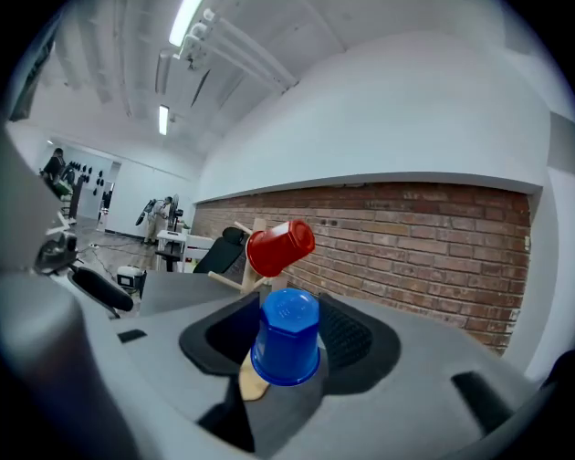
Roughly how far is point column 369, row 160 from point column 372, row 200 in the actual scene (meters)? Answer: 0.21 m
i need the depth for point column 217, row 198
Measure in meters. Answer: 2.10 m
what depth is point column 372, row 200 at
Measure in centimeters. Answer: 65 cm
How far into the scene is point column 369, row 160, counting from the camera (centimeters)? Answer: 56 cm
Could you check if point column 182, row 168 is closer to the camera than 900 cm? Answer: yes
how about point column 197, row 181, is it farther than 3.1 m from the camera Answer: yes
